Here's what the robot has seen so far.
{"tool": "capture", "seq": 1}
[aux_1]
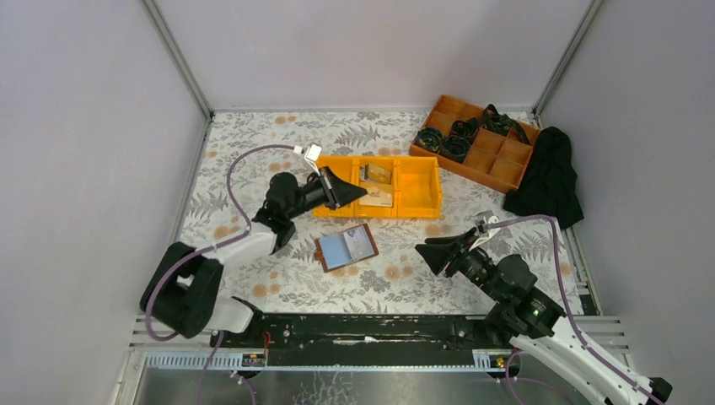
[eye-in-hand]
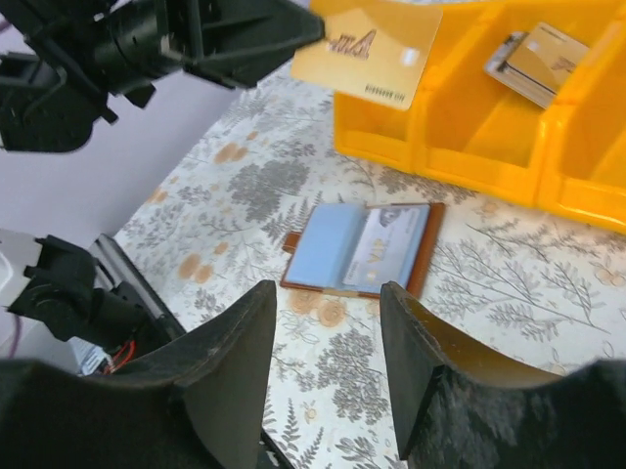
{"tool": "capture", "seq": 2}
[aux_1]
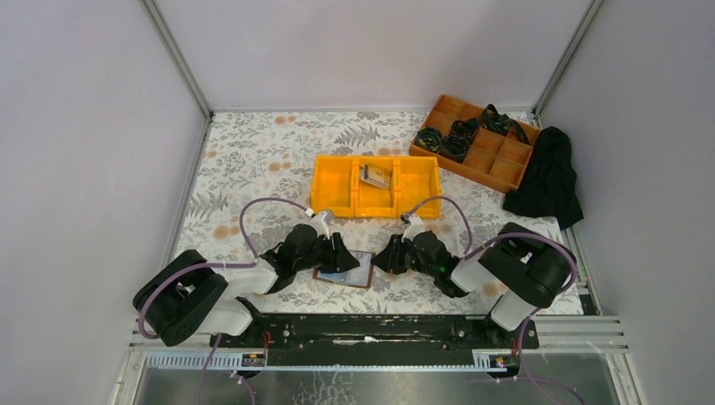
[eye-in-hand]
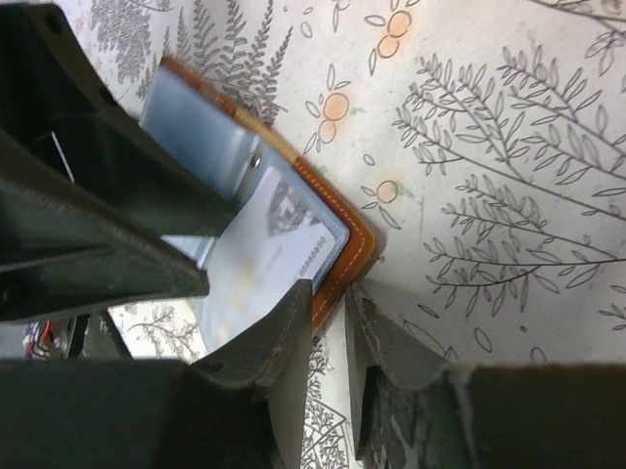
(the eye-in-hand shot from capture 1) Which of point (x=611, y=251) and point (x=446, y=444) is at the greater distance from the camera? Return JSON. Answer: {"result": "point (x=611, y=251)"}
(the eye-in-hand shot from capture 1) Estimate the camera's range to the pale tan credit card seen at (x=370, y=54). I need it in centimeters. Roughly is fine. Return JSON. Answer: {"result_cm": 24}
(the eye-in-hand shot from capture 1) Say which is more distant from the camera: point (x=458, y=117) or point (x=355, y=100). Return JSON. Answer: {"result": "point (x=355, y=100)"}
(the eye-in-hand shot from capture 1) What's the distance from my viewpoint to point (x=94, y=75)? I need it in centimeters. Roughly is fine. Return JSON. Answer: {"result_cm": 33}
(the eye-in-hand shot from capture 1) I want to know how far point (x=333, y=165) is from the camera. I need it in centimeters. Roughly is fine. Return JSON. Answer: {"result_cm": 52}
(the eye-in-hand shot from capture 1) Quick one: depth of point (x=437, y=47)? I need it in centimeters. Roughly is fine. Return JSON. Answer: {"result_cm": 47}
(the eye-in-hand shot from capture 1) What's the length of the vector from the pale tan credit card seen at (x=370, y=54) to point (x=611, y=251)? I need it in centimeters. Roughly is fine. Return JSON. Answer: {"result_cm": 22}
